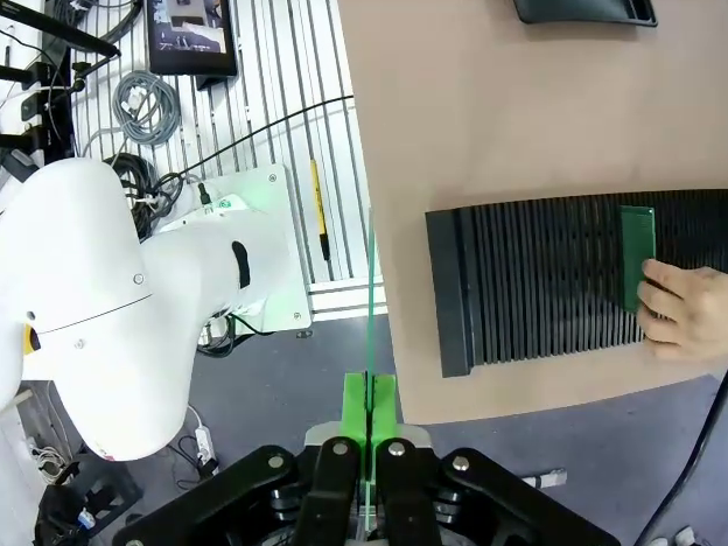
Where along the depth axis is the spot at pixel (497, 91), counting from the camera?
16.6 inches
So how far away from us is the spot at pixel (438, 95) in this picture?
16.9 inches
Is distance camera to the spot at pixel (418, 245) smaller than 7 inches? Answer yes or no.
no
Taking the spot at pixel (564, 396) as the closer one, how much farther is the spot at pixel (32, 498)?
52.1 inches
